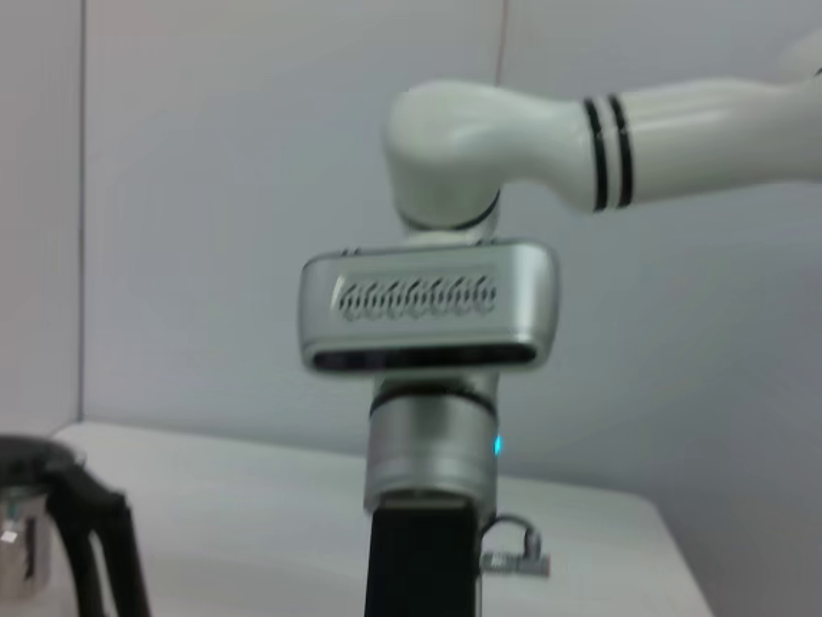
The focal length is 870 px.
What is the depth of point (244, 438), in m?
0.892
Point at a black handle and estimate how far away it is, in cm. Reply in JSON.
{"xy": [83, 508], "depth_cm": 46.1}
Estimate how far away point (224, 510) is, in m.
0.716
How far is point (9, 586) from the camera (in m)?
0.483
